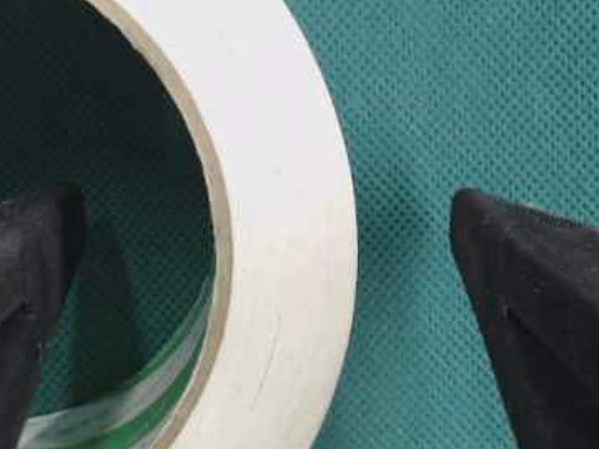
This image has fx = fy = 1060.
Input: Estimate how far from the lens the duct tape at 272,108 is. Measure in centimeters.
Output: 12.3
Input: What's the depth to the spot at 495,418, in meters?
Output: 0.190
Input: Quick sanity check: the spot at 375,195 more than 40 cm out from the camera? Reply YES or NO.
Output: NO.
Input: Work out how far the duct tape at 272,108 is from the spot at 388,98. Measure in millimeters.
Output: 61
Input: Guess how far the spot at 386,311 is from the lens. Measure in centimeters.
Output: 18.5
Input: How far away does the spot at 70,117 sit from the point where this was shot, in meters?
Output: 0.166
